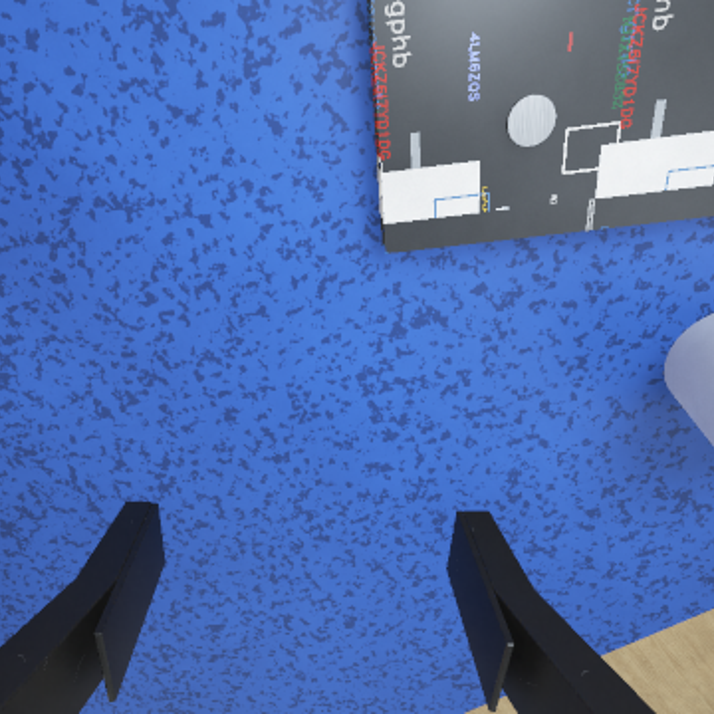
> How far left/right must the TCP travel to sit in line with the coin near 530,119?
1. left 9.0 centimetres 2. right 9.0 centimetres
2.
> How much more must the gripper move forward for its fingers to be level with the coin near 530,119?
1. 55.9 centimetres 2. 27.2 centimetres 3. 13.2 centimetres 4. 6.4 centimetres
3.
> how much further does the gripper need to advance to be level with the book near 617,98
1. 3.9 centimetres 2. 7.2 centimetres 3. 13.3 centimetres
3.
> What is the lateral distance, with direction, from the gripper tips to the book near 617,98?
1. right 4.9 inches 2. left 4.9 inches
1.
